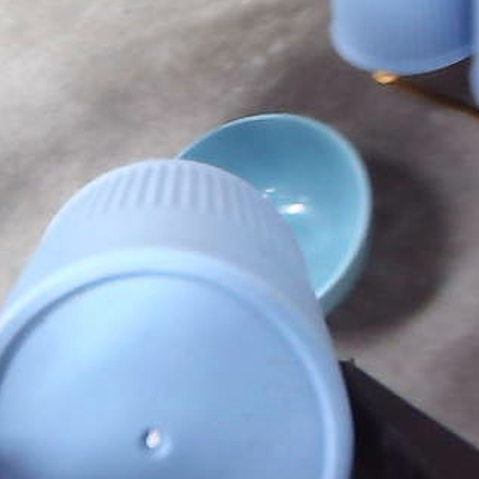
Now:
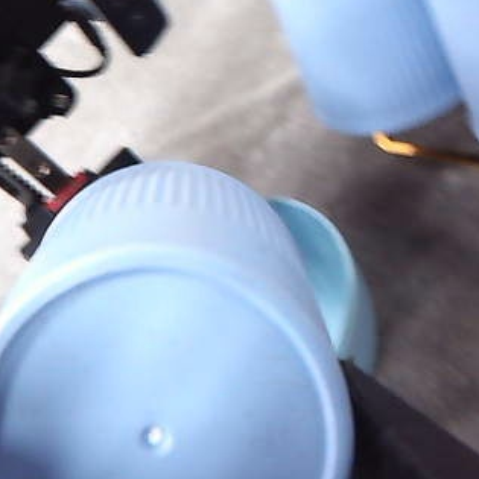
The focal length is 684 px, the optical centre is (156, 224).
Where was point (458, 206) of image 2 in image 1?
[438, 141]
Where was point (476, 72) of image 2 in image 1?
out of view
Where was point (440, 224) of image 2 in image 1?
[420, 154]
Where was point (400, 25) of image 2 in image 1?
out of view
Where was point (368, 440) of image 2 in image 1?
on the gripper
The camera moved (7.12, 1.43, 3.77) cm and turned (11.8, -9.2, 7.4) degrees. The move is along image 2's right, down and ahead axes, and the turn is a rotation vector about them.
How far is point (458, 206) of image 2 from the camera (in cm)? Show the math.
Match in image 1: (438, 141)
Lens distortion: small
Corrected for the turn = (438, 141) rotated by (-11.8, 9.2, -7.4) degrees = (568, 236)
Shift in x = 568 - 458 = 110 px
Pixels from centre = 568 - 156 = 412 px
Depth = (focal length * move right - pixels from centre * move ahead) / shift = (684 * 7.12 - 412 * 3.77) / 110 = (4870.08 - 1553.24) / 110 = 3316.84 / 110 = 30.2 cm
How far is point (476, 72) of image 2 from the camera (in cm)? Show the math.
Match in image 1: out of view, so can't triangulate
Depth by eye: about 22.5 cm
